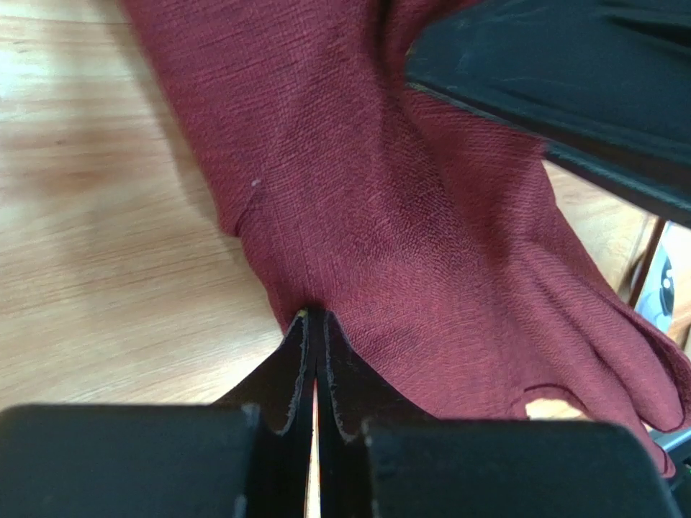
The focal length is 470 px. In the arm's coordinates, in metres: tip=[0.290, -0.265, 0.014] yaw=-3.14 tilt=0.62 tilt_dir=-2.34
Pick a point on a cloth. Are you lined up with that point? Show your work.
Cloth: pixel (384, 198)
Where the gripper would land if lowered straight down: (314, 320)
Error right in the image ≈ 0.023 m
Error up in the image ≈ 0.038 m
Image right, in the arm's axes = (cos(yaw), sin(yaw)) = (cos(-3.14), sin(-3.14)) = (-1.000, -0.002)
Image up, in the arm's axes = (-sin(yaw), cos(yaw)) = (0.002, -1.000)
Move = error right · image right + error up · image up = 0.023 · (-1.000, -0.002) + 0.038 · (0.002, -1.000) = (-0.023, -0.038) m
Target = tip + move = (0.290, -0.265) + (-0.023, -0.038) = (0.267, -0.303) m
Distance to move = √((-0.023)² + (-0.038)²) = 0.044 m
Lined up (within 0.02 m)? 0.044 ≥ 0.02, so no
